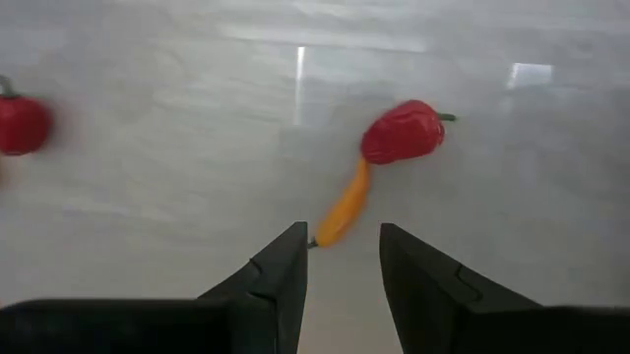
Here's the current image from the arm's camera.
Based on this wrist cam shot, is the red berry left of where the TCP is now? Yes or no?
no
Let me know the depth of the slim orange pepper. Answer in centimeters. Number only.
17.4
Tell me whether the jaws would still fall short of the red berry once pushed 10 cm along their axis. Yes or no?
no
